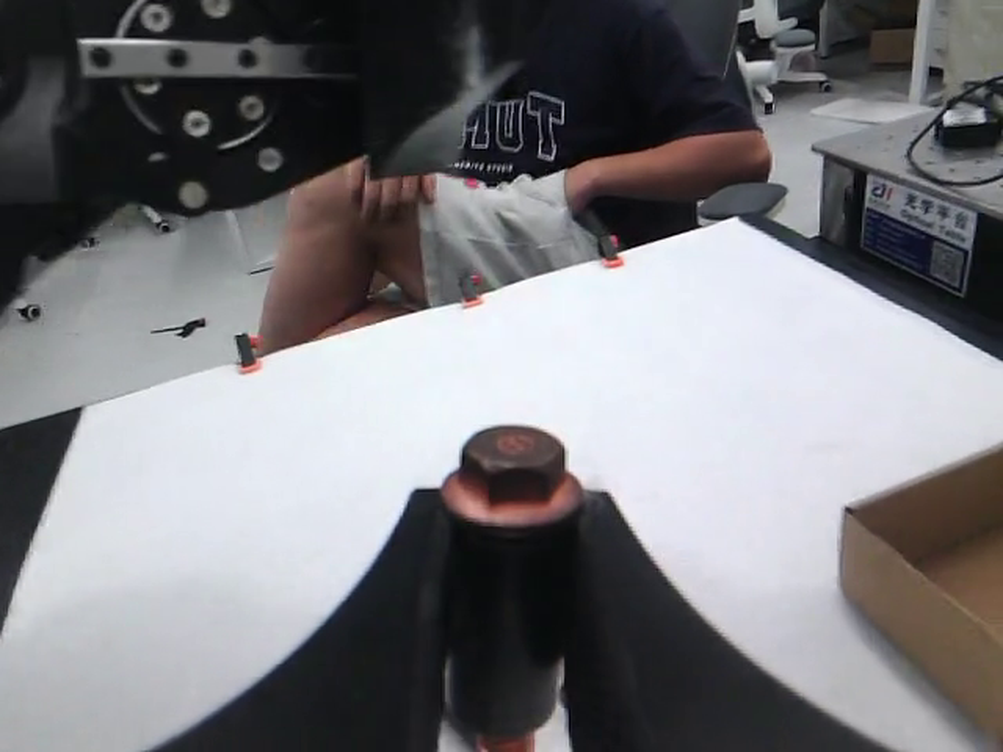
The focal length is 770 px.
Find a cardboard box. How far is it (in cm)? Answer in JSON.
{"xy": [942, 596], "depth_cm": 28.5}
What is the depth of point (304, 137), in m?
0.20
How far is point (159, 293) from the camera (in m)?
2.54
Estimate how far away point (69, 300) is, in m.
2.62
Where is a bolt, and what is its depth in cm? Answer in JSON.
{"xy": [517, 461], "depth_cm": 10.4}
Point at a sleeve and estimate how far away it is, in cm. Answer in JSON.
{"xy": [680, 101], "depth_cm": 91.8}
